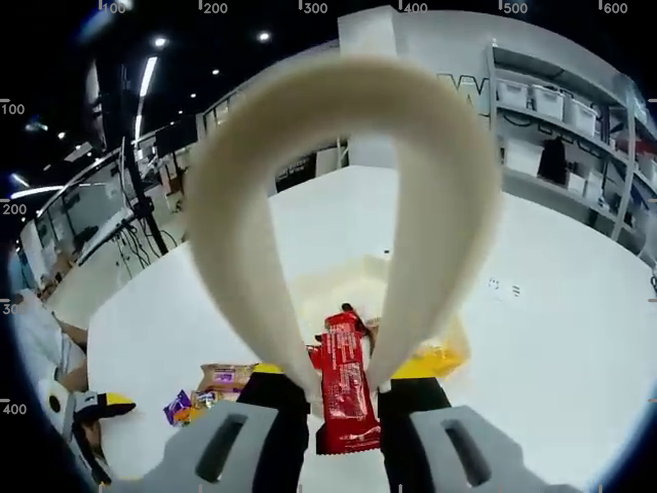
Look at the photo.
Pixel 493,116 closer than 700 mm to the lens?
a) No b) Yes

a

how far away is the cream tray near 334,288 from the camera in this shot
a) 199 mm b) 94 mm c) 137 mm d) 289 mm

d

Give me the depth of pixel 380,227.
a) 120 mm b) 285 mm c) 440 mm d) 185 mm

c

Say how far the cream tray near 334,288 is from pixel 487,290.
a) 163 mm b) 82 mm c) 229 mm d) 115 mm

c

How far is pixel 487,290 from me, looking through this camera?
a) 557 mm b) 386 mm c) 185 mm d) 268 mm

d

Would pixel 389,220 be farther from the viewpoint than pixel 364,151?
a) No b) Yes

a

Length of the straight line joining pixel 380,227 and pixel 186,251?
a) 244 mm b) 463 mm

b

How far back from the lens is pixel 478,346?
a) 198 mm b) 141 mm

a

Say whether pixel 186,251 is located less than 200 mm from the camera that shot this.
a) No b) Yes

a

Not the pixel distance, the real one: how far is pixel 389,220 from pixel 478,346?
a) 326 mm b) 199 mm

a

